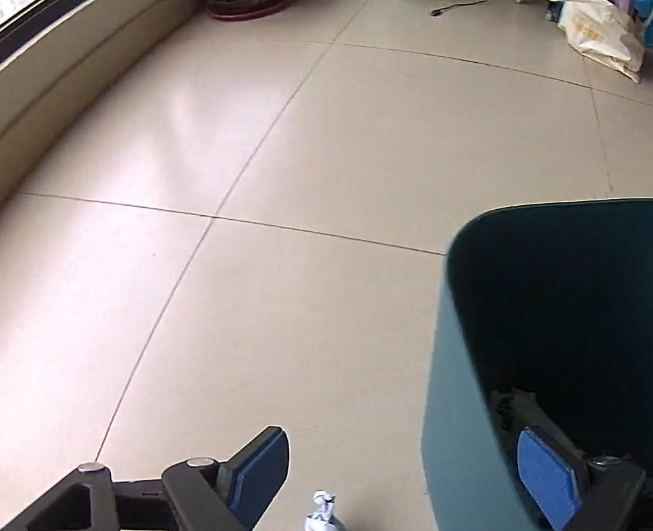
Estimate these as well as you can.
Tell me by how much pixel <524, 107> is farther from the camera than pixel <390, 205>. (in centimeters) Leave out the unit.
14.9
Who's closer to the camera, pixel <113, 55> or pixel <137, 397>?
pixel <137, 397>
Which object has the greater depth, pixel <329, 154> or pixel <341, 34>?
pixel <341, 34>
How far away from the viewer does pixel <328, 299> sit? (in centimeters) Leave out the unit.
57.8
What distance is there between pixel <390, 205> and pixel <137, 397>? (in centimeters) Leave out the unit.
40.3
